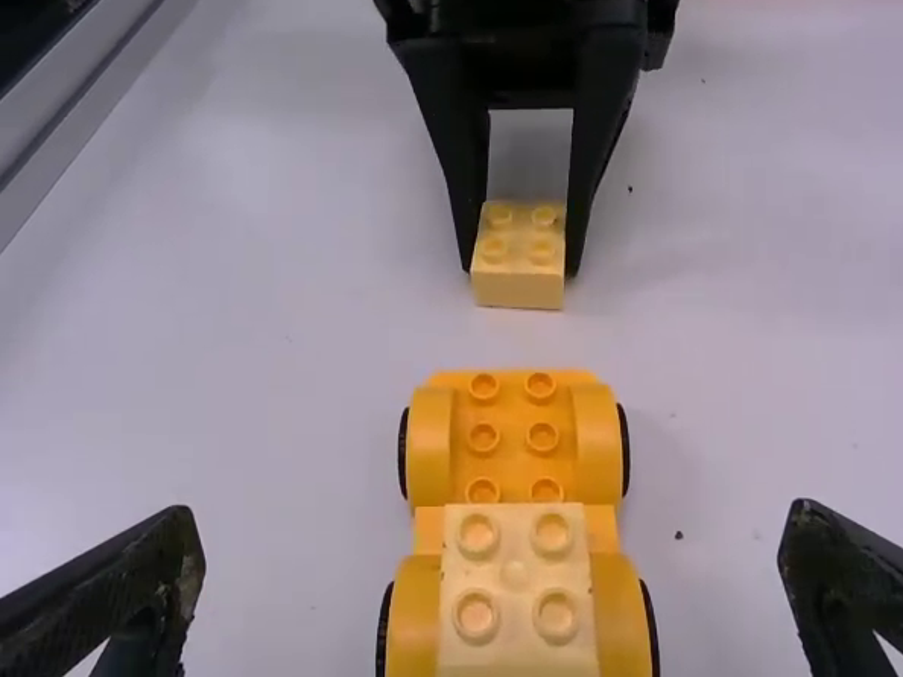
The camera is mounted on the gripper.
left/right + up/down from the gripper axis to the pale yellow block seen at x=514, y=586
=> right by 5mm / down by 29mm
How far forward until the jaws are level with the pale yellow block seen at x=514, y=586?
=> 15mm
